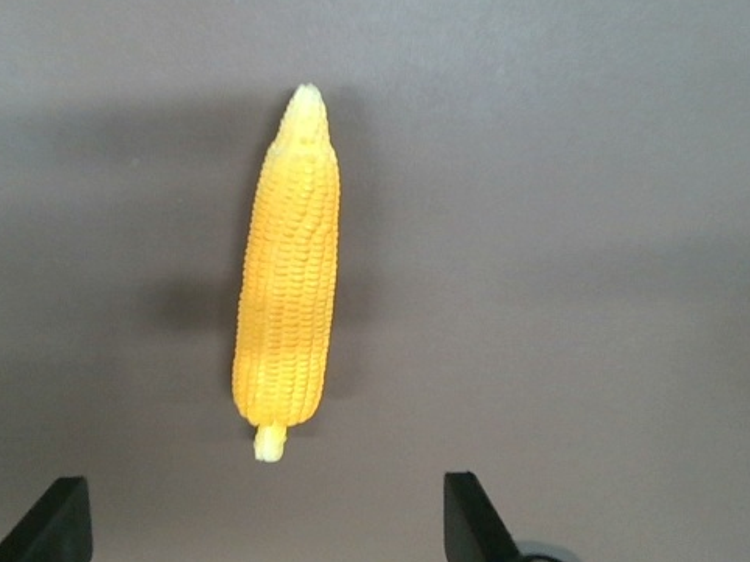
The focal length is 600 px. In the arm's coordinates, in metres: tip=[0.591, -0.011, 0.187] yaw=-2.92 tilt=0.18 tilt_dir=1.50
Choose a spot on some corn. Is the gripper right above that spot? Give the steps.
Corn: at (290, 266)
Going straight down, the gripper lands at: (298, 300)
Error right in the image ≈ -0.003 m
Error up in the image ≈ 0.017 m
Image right, in the arm's axes = (cos(yaw), sin(yaw)) = (cos(-2.92), sin(-2.92)) = (-0.976, -0.220)
Image up, in the arm's axes = (-sin(yaw), cos(yaw)) = (0.220, -0.976)
Move = error right × image right + error up × image up = -0.003 × (-0.976, -0.220) + 0.017 × (0.220, -0.976) = (0.007, -0.016) m
New position = tip + move = (0.591, -0.011) + (0.007, -0.016) = (0.598, -0.027) m
Length of the move = √(0.007² + (-0.016)²) = 0.017 m
Lined up (within 0.02 m)? 0.017 < 0.02, so yes
